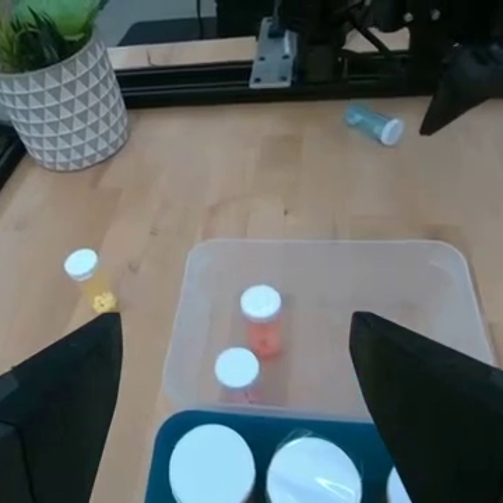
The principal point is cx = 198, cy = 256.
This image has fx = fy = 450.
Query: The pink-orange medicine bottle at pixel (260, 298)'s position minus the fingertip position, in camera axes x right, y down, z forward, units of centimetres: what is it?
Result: (3.1, 0.9, 18.9)
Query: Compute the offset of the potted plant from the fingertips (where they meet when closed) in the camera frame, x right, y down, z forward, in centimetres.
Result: (-15.8, -20.9, 33.2)
